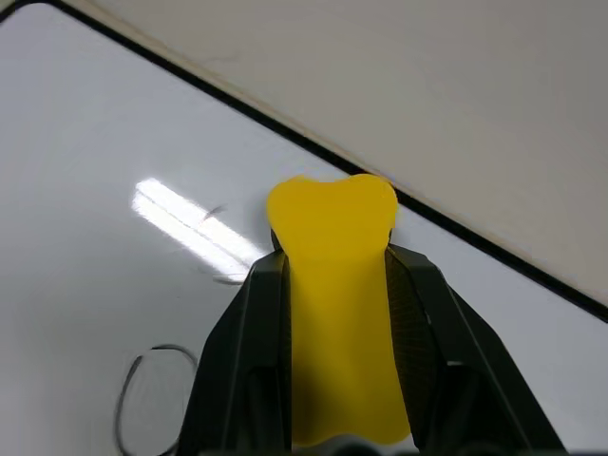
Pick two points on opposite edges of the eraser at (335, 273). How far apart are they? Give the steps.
True size ~ 6.2 cm
Edges: (330, 182), (344, 433)
Size in the image = sqrt((344 - 330)**2 + (433 - 182)**2) = 251 px
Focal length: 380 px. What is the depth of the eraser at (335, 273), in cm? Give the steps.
Distance = focal length * true size / size in the image = 380 * 6.2 / 251 = 9.4 cm
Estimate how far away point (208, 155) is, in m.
0.129
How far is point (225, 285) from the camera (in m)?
0.119
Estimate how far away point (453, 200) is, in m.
0.124
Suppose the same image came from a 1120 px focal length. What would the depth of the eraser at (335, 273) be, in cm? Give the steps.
Distance = focal length * true size / size in the image = 1120 * 6.2 / 251 = 27.7 cm
